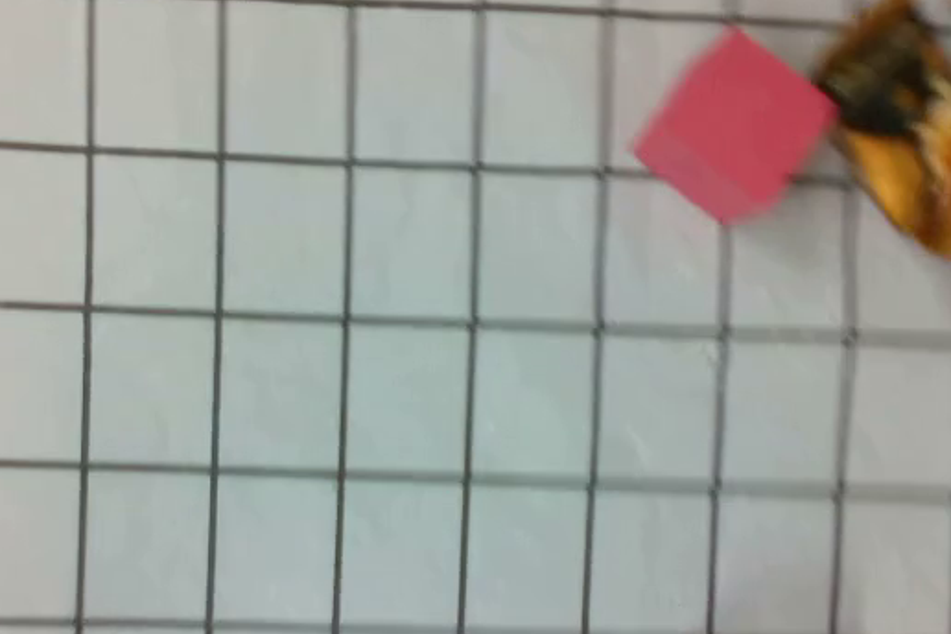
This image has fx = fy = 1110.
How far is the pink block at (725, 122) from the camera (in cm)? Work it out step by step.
Physical size ≈ 4.2 cm
Opposite edges: (676, 87), (792, 171)
Size in the image = √((792 − 676)² + (171 − 87)²) = 143 px
Distance from the camera = focal length × physical size ÷ size in the image = 1110 × 4.2 ÷ 143 = 32.6 cm
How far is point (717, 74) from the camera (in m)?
0.324
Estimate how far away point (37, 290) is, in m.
0.363
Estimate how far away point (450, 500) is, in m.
0.368
